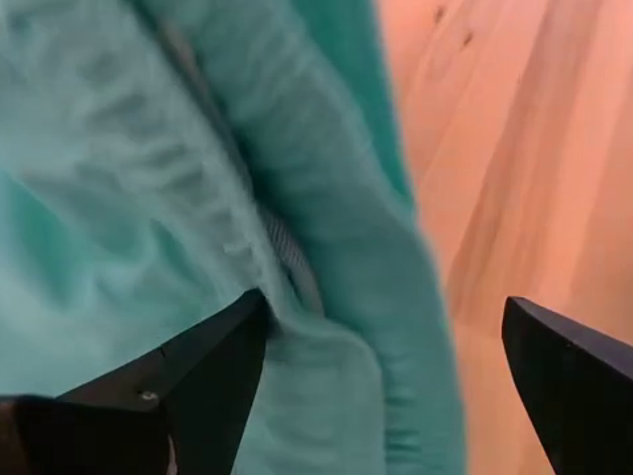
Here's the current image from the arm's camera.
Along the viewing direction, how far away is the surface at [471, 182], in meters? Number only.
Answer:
0.182
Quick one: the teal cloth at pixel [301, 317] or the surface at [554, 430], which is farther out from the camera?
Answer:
teal cloth at pixel [301, 317]
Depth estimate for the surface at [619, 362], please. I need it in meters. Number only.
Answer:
0.067
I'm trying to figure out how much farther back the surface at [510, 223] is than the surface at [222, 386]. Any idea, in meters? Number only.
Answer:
0.098
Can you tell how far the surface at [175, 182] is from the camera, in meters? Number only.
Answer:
0.115
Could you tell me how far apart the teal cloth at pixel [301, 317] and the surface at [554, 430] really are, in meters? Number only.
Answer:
0.060
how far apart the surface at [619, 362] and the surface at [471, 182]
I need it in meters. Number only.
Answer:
0.124
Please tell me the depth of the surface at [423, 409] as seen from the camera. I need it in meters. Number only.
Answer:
0.134
